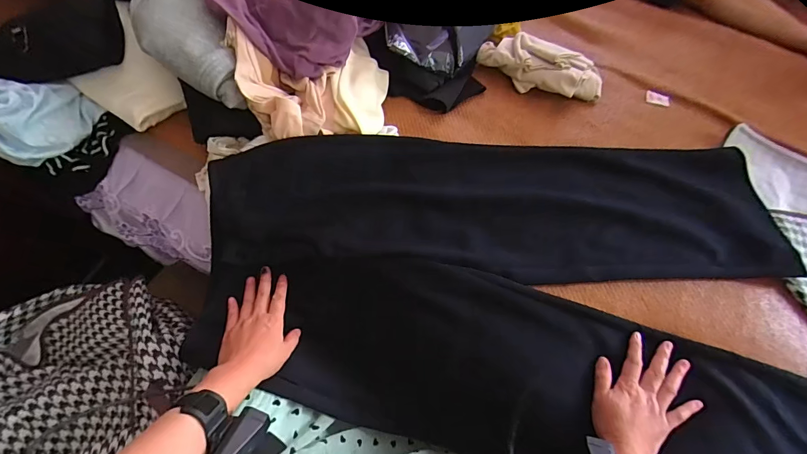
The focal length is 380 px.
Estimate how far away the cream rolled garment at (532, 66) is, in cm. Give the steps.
Opposite edges: (480, 47), (601, 93)
Physical size ≈ 25.3 cm
Size in the image = sqrt((601 - 480)^2 + (93 - 47)^2) = 129 px
Distance from the camera = focal length * physical size / size in the image = 380 * 25.3 / 129 = 74.5 cm
